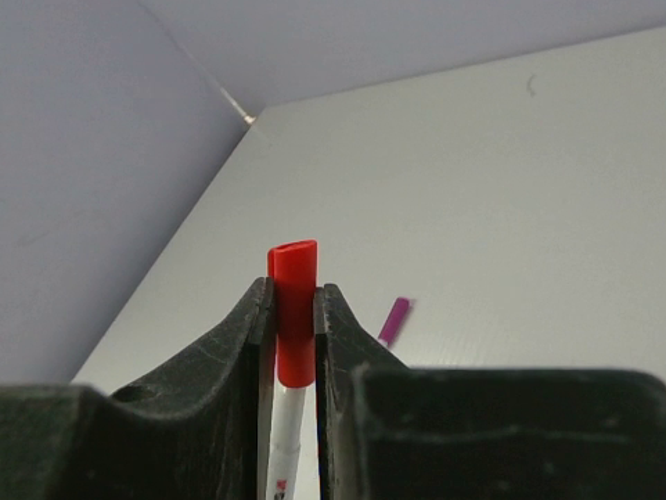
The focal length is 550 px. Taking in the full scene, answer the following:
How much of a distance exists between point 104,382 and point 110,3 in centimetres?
53.5

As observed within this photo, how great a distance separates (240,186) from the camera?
2.575ft

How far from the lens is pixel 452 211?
1.681 ft

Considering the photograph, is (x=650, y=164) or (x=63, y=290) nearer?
(x=650, y=164)

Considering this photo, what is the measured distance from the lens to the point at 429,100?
0.65 metres

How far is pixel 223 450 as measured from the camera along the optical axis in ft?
0.22

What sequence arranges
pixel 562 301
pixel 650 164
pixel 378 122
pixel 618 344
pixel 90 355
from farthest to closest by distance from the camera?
pixel 90 355
pixel 378 122
pixel 650 164
pixel 562 301
pixel 618 344

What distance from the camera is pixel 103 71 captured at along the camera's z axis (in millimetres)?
769

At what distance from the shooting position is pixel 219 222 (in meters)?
0.75

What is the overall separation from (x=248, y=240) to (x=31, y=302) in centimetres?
31.2

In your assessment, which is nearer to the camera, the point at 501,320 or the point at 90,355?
the point at 501,320

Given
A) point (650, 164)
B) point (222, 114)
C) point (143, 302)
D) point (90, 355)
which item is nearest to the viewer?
point (650, 164)

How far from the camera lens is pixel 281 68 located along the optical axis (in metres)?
0.80

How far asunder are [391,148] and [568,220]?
248 mm

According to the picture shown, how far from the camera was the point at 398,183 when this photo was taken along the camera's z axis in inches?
22.95

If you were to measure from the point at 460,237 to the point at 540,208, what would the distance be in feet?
0.23

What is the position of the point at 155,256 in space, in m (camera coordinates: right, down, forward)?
(-0.279, 0.010, 0.850)

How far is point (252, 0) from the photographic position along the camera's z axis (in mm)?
706

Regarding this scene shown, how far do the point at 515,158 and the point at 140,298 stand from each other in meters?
0.52

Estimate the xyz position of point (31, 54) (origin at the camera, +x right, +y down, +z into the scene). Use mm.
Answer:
(-401, -259, 697)

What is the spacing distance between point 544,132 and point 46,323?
666mm

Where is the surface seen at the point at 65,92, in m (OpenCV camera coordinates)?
(-0.371, -0.219, 0.733)

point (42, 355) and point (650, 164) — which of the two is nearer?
point (650, 164)
